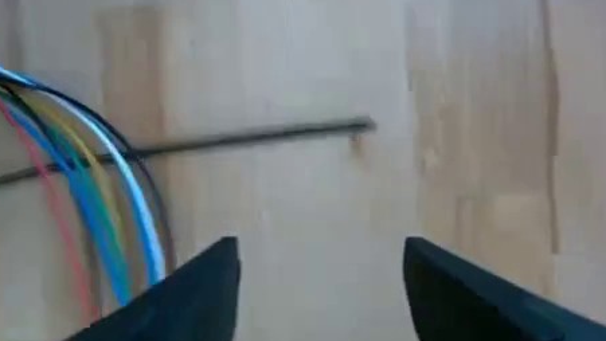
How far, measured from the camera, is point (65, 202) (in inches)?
7.50

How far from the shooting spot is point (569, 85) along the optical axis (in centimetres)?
14.3

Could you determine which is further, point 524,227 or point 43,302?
point 43,302

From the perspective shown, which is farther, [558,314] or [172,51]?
[172,51]

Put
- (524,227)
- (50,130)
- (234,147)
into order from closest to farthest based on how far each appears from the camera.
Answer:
1. (524,227)
2. (234,147)
3. (50,130)

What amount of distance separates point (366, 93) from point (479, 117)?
0.039 metres

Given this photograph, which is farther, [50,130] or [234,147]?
[50,130]

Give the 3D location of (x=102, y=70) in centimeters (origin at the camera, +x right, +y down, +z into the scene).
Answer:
(-8.6, -4.3, 18.5)

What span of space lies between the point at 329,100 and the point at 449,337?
0.326 feet

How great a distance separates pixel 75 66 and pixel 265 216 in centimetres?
10.8

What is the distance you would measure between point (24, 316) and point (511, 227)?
0.214 m

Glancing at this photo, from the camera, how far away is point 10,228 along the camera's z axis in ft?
0.651

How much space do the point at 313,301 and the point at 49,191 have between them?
130 millimetres

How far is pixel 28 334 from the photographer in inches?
7.77

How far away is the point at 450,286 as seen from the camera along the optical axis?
0.269 ft

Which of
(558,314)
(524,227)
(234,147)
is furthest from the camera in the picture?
(234,147)

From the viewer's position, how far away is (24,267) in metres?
0.197

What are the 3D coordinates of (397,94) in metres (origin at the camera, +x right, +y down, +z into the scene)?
(0.033, -0.027, 0.156)

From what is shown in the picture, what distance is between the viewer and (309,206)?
16.4cm

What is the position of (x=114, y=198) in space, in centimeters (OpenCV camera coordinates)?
(-8.1, 1.2, 18.4)

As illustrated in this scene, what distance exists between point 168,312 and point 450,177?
0.376ft

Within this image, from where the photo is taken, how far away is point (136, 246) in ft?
0.597

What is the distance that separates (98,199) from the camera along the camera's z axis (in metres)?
0.186
